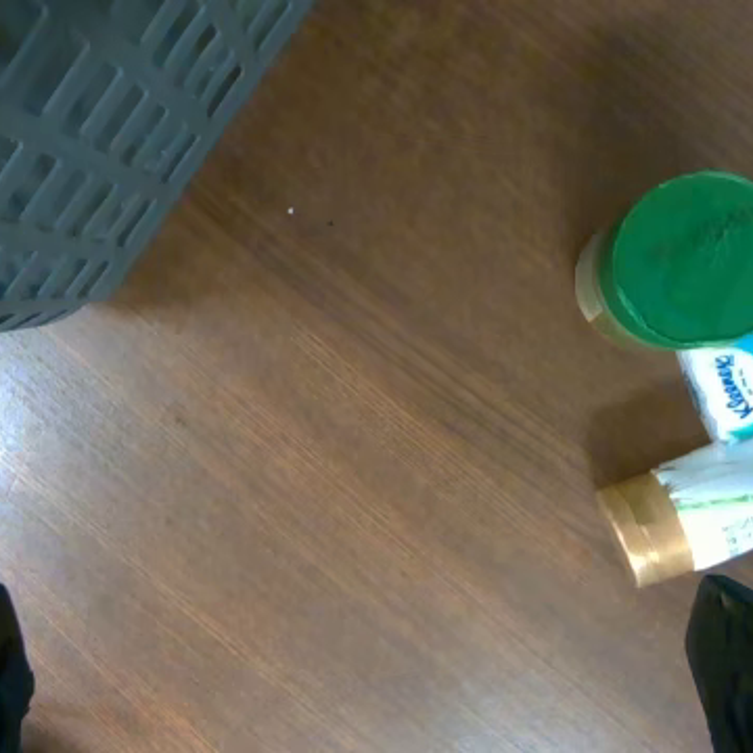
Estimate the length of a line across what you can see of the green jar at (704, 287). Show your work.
True size ≈ 6.2 cm
Endpoints: (636, 205), (743, 334)
Size in the image = √((743 - 636)² + (334 - 205)²) = 168 px
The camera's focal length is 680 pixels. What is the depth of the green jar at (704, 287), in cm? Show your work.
Depth = focal length · true size / size in the image = 680 · 6.2 / 168 = 25.1 cm
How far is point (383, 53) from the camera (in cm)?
35.0
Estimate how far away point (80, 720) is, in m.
0.39
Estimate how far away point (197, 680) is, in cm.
37.7
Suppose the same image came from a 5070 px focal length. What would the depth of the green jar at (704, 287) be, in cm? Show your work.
Depth = focal length · true size / size in the image = 5070 · 6.2 / 168 = 187.1 cm
